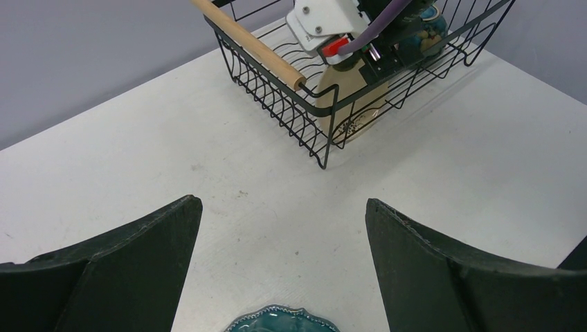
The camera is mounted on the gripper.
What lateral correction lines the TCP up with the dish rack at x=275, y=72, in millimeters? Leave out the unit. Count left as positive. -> 15
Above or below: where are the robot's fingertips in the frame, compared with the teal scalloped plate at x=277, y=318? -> above
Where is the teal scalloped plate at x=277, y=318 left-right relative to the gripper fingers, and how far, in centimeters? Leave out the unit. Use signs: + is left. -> 1.2
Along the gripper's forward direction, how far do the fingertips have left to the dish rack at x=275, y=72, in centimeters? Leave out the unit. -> 21.2
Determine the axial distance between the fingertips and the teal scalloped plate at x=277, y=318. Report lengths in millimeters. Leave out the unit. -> 6
